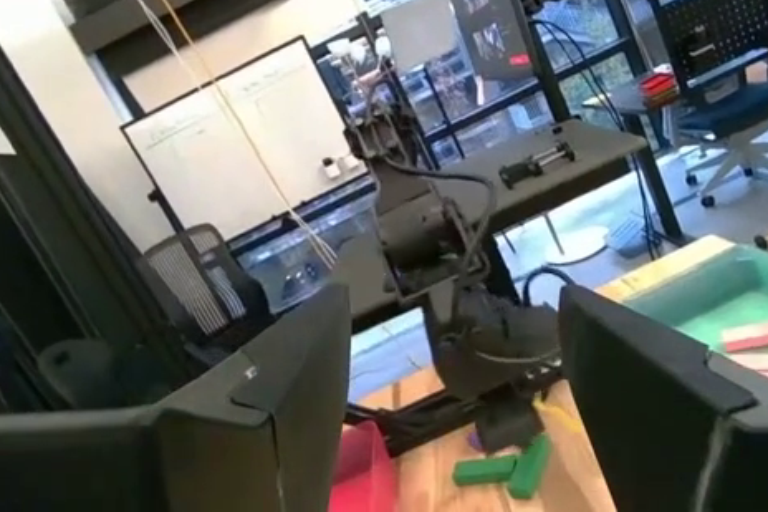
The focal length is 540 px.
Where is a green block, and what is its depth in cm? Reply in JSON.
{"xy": [484, 471], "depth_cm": 60.4}
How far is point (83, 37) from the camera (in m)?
3.413
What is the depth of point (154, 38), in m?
3.458
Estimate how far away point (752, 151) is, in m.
2.941
